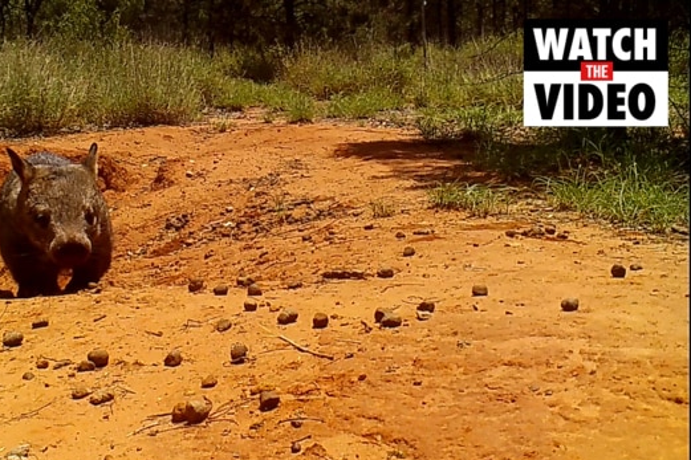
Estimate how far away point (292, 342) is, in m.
2.973
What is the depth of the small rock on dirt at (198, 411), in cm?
256.4
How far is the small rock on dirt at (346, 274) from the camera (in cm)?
389.9
